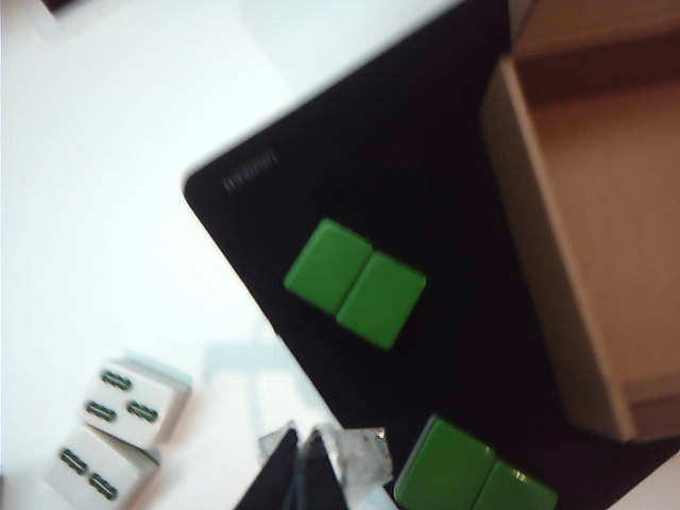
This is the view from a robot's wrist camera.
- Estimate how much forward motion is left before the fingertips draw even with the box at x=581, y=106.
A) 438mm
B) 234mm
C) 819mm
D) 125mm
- B
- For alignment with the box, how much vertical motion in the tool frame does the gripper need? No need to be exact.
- Up 17mm
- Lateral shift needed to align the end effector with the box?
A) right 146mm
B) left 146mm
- A
